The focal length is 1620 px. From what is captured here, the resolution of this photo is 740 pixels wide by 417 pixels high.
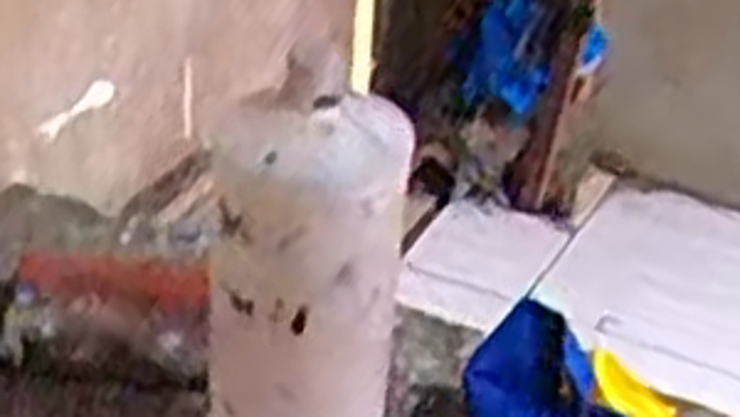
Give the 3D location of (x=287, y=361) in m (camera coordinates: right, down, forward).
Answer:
(-0.035, 0.065, 0.683)

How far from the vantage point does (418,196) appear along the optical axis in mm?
2374

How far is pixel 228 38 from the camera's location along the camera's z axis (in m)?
1.270

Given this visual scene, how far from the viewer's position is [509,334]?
816 mm

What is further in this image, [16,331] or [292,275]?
[16,331]

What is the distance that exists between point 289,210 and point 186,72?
0.597 meters

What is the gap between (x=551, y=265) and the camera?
2.413 m

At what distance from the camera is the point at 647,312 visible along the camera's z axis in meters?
2.397

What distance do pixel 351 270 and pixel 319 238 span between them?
0.021 meters

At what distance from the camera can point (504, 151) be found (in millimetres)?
2280

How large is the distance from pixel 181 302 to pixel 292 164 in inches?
9.45

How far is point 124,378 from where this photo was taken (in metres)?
0.828

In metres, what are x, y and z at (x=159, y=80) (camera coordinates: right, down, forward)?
(-0.155, -0.094, 1.186)

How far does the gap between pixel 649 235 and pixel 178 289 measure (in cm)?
160.4

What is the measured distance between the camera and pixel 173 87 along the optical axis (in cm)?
121.3

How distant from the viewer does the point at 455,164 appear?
7.663 ft

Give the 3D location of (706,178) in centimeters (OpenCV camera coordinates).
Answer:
(51.4, -4.5, 250.4)

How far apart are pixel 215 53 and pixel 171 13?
106 mm

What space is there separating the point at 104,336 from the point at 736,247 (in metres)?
1.749
